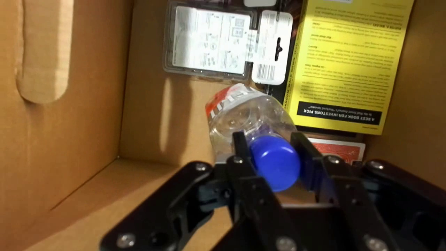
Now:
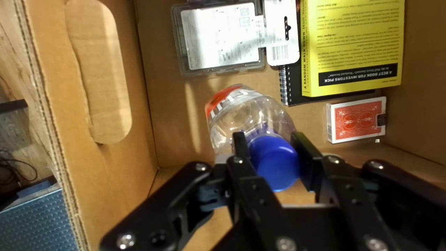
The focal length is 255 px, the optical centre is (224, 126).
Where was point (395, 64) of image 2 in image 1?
[380, 112]
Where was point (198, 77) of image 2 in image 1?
[180, 75]
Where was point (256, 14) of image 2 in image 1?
[251, 27]
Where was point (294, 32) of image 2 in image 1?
[284, 55]
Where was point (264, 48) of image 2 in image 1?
[251, 63]
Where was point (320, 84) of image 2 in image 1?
[298, 113]
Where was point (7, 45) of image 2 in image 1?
hidden
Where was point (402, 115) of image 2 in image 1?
hidden
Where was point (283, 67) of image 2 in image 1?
[268, 87]
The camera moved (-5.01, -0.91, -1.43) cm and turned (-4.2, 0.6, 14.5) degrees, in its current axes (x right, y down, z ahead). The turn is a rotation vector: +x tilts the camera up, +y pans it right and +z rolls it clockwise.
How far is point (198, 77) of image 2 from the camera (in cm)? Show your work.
Match in image 1: (180, 75)
Lens distortion: small
With the camera's turn undone = (180, 75) rotated by (4.2, -0.6, -14.5) degrees = (163, 69)
Parallax in x = 163 − 198 = -35 px
Pixels from centre = 163 − 224 = -61 px
Depth = (focal length × move right − pixels from centre × move ahead) ÷ parallax = (255 × (-5.01) − (-61) × (-1.43)) ÷ (-35) = (-1277.55 − 87.23) ÷ (-35) = -1364.78 ÷ (-35) = 39.0 cm
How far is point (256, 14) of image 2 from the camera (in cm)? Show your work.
Match in image 1: (251, 27)
Lens distortion: small
With the camera's turn undone = (251, 27) rotated by (4.2, -0.6, -14.5) degrees = (220, 2)
Parallax in x = 220 − 256 = -36 px
Pixels from centre = 220 − 224 = -4 px
Depth = (focal length × move right − pixels from centre × move ahead) ÷ parallax = (255 × (-5.01) − (-4) × (-1.43)) ÷ (-36) = (-1277.55 − 5.72) ÷ (-36) = -1283.27 ÷ (-36) = 35.6 cm
